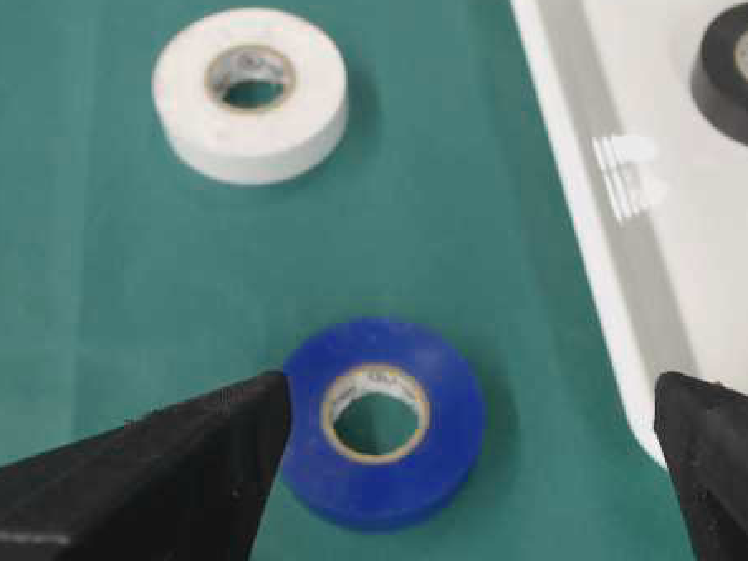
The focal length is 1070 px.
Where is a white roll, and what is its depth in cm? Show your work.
Location: (265, 143)
Edge pixels: (154, 96), (346, 96)
Apparent span = 346 - 154 = 192 px
Physical span: about 7.5 cm
Distance = focal length * physical span / apparent span = 1070 * 7.5 / 192 = 41.8 cm
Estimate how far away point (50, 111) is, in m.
0.437
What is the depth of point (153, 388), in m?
0.387
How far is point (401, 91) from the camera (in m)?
0.453
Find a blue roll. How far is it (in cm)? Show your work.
Location: (350, 361)
Edge pixels: (381, 529), (385, 320)
Apparent span = sqrt((385 - 381)^2 + (529 - 320)^2) = 209 px
Physical span: about 7.5 cm
Distance = focal length * physical span / apparent span = 1070 * 7.5 / 209 = 38.4 cm
